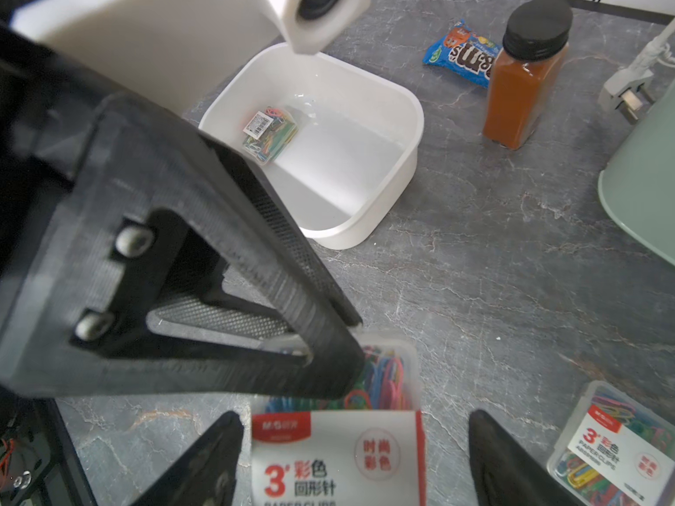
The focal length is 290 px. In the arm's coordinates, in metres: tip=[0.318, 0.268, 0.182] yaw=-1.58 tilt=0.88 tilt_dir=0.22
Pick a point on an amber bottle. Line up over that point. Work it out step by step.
Amber bottle: at (528, 61)
Where the gripper would land: (357, 420)
Offset right in the picture ~ 0.111 m
Offset up in the picture ~ 0.217 m
Picture right, in the arm's axes = (cos(yaw), sin(yaw)) = (cos(-1.58), sin(-1.58)) = (-0.009, -1.000)
Picture up, in the arm's axes = (-sin(yaw), cos(yaw)) = (1.000, -0.009)
Move = offset right * picture right + offset up * picture up = 0.111 * (-0.009, -1.000) + 0.217 * (1.000, -0.009) = (0.216, -0.113) m
Target = tip + move = (0.318, 0.268) + (0.216, -0.113) = (0.534, 0.155) m
Distance to move = sqrt(0.216**2 + (-0.113)**2) = 0.244 m
Lined up before moving (within 0.02 m)? 0.244 >= 0.02, so no
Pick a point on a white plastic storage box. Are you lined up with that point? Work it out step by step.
White plastic storage box: at (342, 172)
Where the gripper would land: (357, 420)
Offset right in the picture ~ -0.065 m
Offset up in the picture ~ 0.220 m
Picture right, in the arm's axes = (cos(yaw), sin(yaw)) = (cos(-1.58), sin(-1.58)) = (-0.009, -1.000)
Picture up, in the arm's axes = (-sin(yaw), cos(yaw)) = (1.000, -0.009)
Move = offset right * picture right + offset up * picture up = -0.065 * (-0.009, -1.000) + 0.220 * (1.000, -0.009) = (0.221, 0.063) m
Target = tip + move = (0.318, 0.268) + (0.221, 0.063) = (0.539, 0.331) m
Distance to move = sqrt(0.221**2 + 0.063**2) = 0.230 m
Lined up (within 0.02 m)? 0.230 >= 0.02, so no
